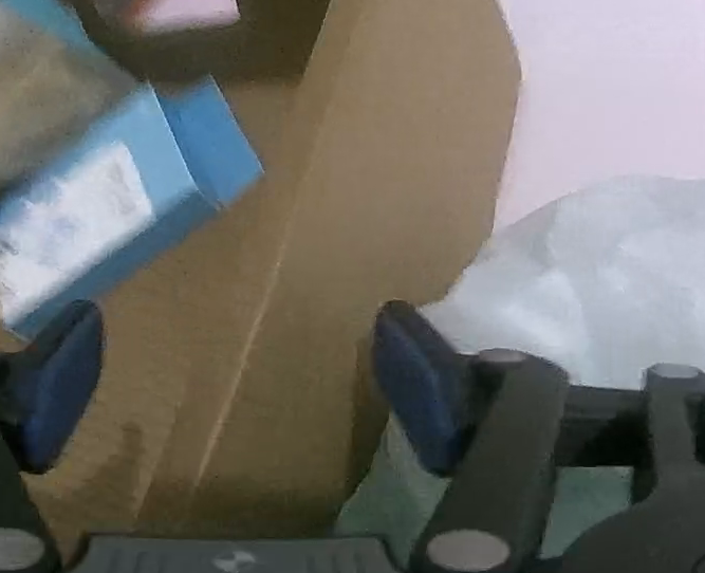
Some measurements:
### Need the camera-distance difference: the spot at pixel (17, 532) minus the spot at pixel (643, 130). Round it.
Around -24 cm, I think.

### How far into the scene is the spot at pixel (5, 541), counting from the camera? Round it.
6 cm, roughly.

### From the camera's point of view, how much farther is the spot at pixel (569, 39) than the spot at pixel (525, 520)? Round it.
Around 27 cm deeper.

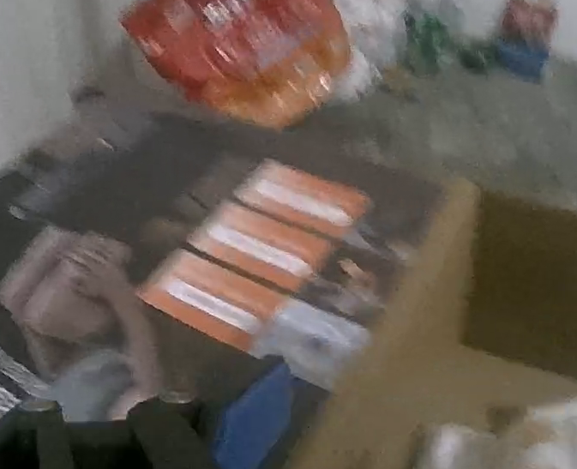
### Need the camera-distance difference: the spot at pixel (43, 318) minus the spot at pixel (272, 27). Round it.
Around -83 cm, I think.

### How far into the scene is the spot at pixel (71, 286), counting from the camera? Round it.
48 cm, roughly.

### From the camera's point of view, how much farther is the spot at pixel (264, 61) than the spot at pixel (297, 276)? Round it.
Around 83 cm deeper.

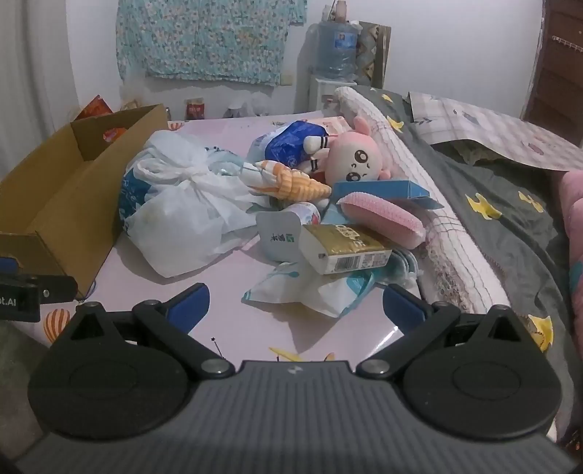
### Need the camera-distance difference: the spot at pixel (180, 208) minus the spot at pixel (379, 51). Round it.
Around -129 cm, I think.

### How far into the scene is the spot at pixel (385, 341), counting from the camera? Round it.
26 cm, roughly.

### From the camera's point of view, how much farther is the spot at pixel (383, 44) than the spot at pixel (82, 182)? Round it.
Around 127 cm deeper.

